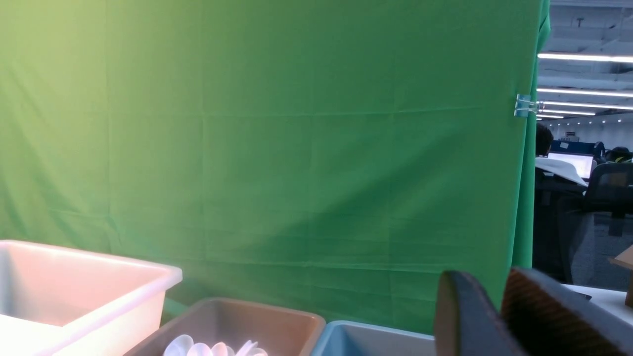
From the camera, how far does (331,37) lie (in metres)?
0.674

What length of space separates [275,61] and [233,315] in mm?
430

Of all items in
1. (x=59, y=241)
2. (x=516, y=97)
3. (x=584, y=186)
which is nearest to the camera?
(x=516, y=97)

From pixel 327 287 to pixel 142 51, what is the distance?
0.503m

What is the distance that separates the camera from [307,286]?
754 millimetres

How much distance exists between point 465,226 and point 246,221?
1.166 feet

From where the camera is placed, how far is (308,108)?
701 mm

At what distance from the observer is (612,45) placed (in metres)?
4.679

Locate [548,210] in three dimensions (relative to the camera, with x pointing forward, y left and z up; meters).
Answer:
(1.630, -0.804, -0.087)

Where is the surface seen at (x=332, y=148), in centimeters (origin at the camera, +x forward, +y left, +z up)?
(70.2, -1.0, 5.9)

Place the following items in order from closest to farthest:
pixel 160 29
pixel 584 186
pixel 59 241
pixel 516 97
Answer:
1. pixel 516 97
2. pixel 160 29
3. pixel 59 241
4. pixel 584 186

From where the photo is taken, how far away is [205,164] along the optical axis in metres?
0.761

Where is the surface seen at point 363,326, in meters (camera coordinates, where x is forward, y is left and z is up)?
(0.713, -0.059, -0.223)

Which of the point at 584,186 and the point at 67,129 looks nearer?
the point at 67,129

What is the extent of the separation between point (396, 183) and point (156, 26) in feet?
1.542

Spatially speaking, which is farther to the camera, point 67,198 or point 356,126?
point 67,198

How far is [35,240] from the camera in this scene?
0.890m

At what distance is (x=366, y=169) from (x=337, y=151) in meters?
0.054

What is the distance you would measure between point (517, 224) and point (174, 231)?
22.34 inches

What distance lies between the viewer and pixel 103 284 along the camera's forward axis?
78.1 cm

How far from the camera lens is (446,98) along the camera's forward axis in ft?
2.125

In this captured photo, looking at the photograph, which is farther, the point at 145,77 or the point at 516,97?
the point at 145,77

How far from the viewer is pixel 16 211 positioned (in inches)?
35.14
